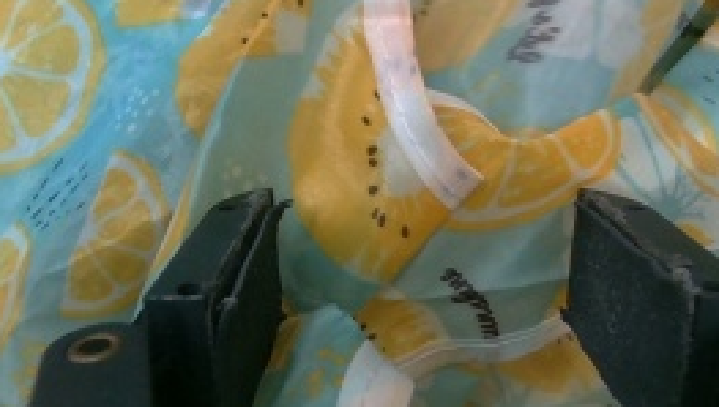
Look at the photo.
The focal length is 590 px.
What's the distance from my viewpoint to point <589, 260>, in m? 0.086 metres
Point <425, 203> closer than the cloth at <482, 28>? Yes
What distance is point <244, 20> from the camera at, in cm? 12.5 centimetres
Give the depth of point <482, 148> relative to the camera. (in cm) 8.9 centimetres
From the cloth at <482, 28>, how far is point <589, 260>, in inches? 2.2 inches
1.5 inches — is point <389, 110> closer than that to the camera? No
